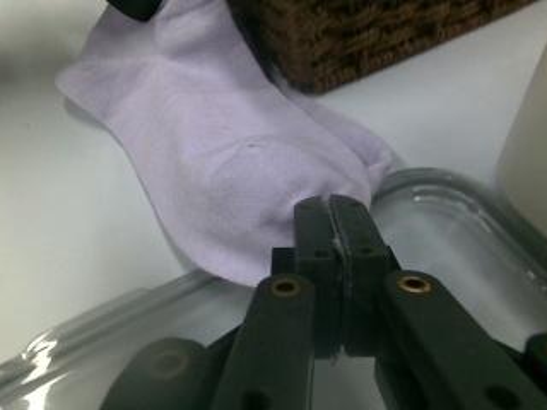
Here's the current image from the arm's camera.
Quick one: depth of the metal tray at pixel (462, 248) (cm)? 12.5
What depth would a depth sensor at the camera report for the surface at (166, 284) (cm)? 13.4
Estimate the distance between the camera and the surface at (262, 210). Use cm. 10.1
Is the surface at (36, 139) nearer to the camera than the surface at (26, 359), or the other way round? surface at (26, 359)
Looking at this photo, what's the depth of the surface at (64, 357) (cm)? 12.5
